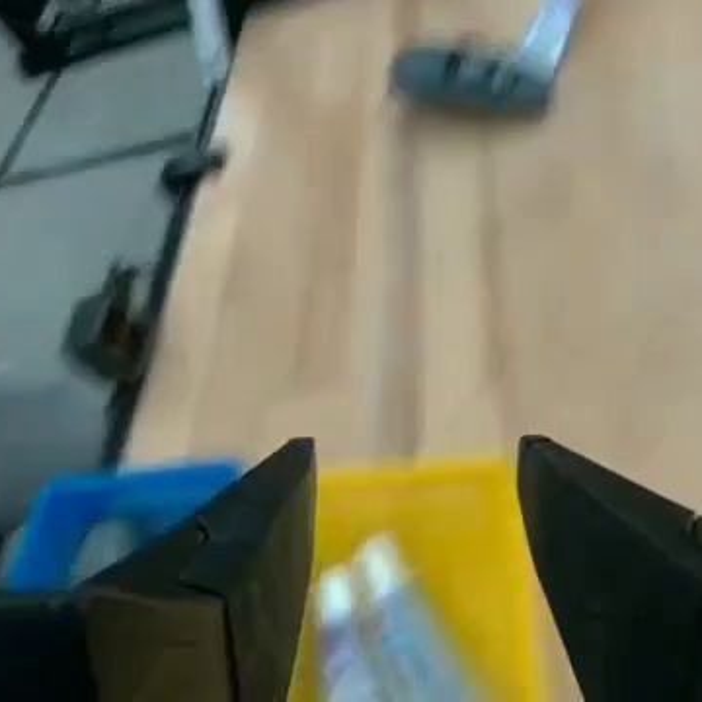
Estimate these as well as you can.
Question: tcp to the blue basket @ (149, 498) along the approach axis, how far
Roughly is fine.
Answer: 17 centimetres.

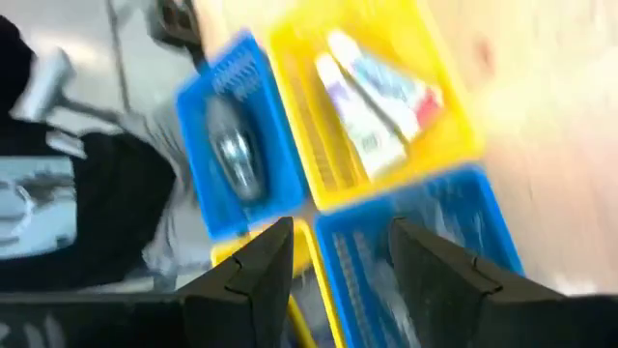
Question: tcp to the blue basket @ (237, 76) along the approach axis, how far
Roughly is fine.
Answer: 22 centimetres.

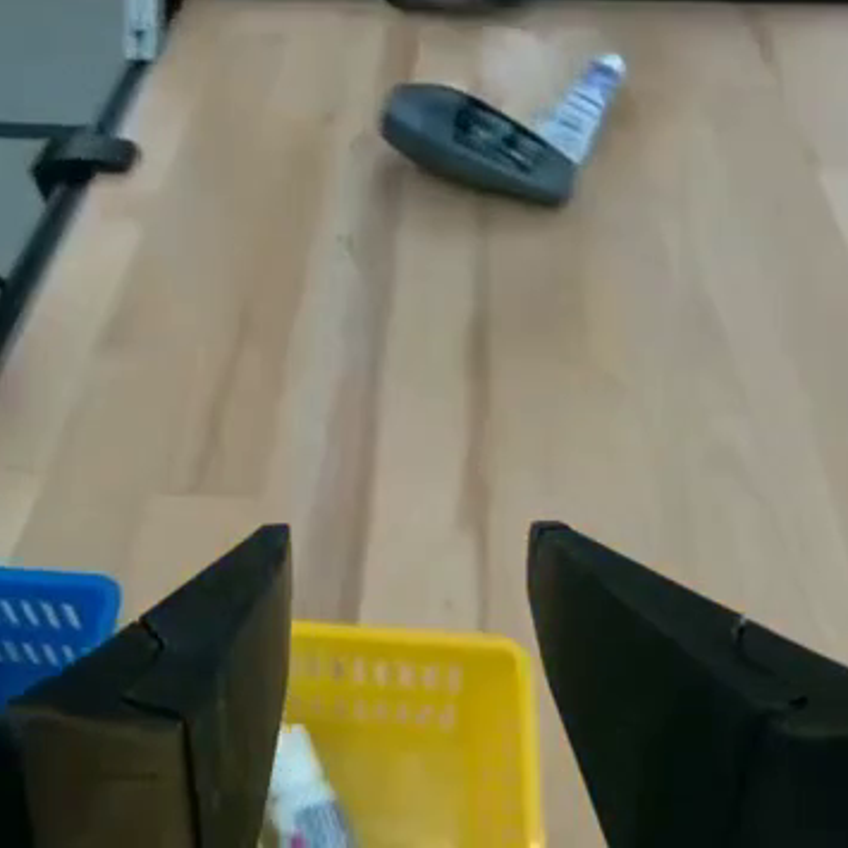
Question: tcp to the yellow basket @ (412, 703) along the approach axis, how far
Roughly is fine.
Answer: 10 centimetres.

